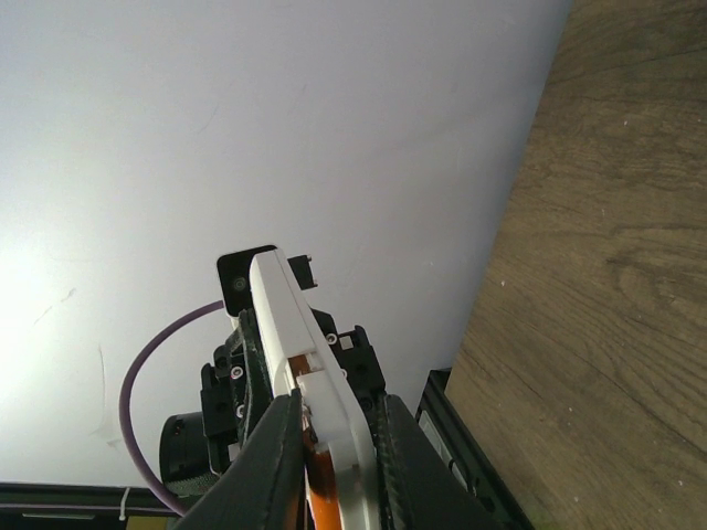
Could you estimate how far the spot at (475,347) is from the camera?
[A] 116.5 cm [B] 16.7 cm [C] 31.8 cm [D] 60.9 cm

[D] 60.9 cm

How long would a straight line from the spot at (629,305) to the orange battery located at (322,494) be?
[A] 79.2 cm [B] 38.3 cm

[B] 38.3 cm

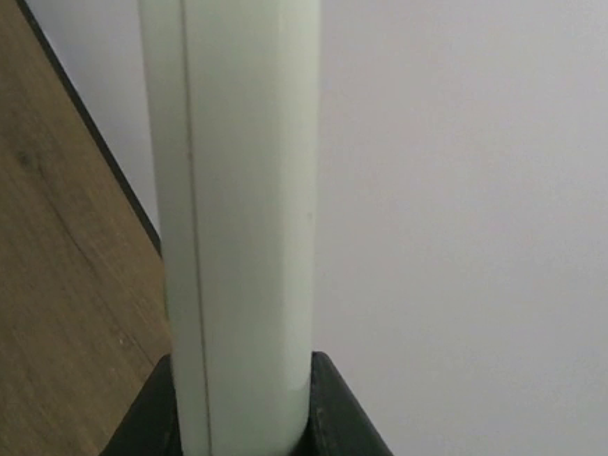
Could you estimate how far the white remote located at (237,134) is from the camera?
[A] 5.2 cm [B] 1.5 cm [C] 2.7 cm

[A] 5.2 cm

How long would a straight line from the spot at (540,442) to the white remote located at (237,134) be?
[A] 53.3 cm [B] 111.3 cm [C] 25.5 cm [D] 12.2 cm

[A] 53.3 cm

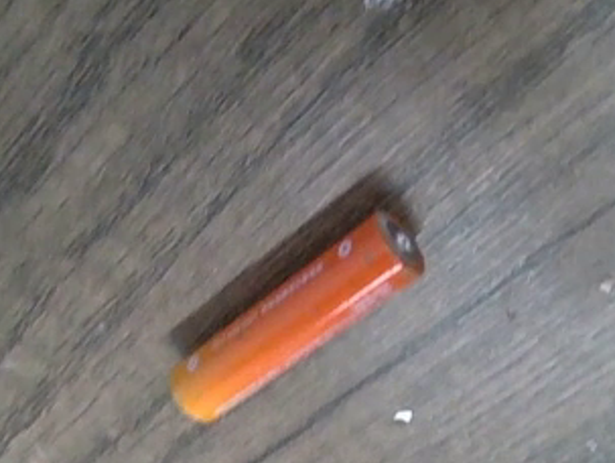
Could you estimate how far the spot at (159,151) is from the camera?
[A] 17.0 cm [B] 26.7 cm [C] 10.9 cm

[C] 10.9 cm

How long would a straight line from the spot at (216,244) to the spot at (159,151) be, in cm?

1.5 cm

